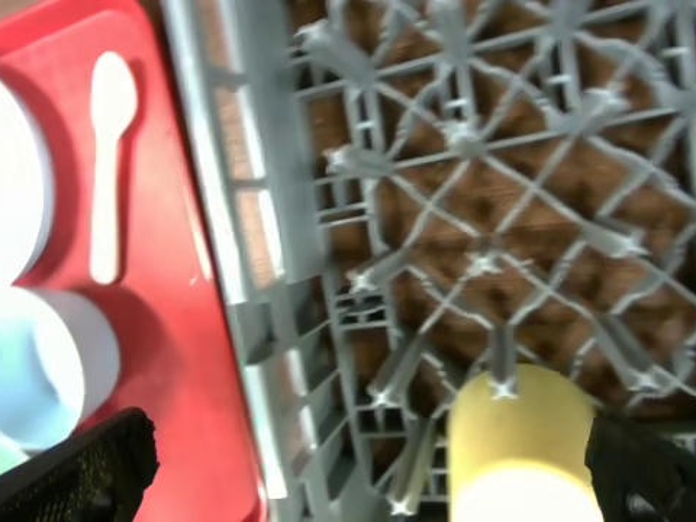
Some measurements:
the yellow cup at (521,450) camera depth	17.5 cm.
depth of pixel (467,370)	28.3 cm.
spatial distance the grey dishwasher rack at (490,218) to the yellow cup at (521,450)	13.4 cm.
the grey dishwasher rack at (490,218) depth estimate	26.6 cm.
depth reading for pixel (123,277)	35.4 cm.
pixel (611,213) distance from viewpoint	24.5 cm.
